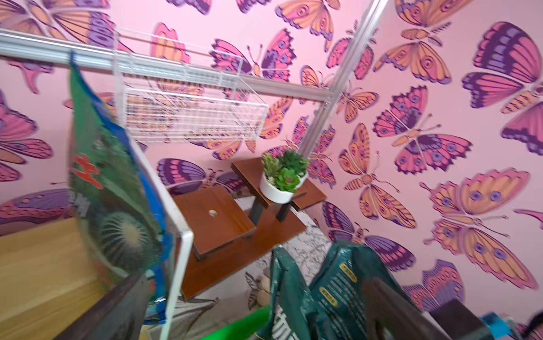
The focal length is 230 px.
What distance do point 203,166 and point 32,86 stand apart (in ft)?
1.35

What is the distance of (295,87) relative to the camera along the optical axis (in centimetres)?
70.0

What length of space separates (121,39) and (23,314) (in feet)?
1.32

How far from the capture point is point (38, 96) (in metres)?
0.36

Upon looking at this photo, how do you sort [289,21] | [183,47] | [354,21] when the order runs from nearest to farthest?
[183,47] < [289,21] < [354,21]

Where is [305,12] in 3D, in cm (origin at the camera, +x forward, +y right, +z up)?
(58.3, 8.7, 38.5)

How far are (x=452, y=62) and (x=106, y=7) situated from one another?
2.474 ft

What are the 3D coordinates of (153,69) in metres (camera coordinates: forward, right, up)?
(0.420, -0.232, 0.184)

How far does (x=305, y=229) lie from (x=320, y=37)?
1.898 feet

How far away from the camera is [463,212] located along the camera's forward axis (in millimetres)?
599

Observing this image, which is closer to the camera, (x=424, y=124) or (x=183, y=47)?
(x=183, y=47)

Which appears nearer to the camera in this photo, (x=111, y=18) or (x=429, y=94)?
(x=111, y=18)

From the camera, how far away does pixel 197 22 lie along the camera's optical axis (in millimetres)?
450

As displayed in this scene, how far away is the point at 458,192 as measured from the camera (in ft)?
1.97

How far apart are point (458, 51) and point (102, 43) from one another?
775 mm

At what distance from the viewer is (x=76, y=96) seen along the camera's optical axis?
19.0 cm

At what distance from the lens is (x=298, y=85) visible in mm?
711

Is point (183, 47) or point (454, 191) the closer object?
point (183, 47)

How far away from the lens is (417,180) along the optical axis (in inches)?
26.11

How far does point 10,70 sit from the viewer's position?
0.33 meters

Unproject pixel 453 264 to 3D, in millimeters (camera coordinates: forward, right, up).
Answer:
(626, 463, -224)

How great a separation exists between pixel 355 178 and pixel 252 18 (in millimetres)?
564

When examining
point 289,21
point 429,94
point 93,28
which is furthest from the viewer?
point 429,94
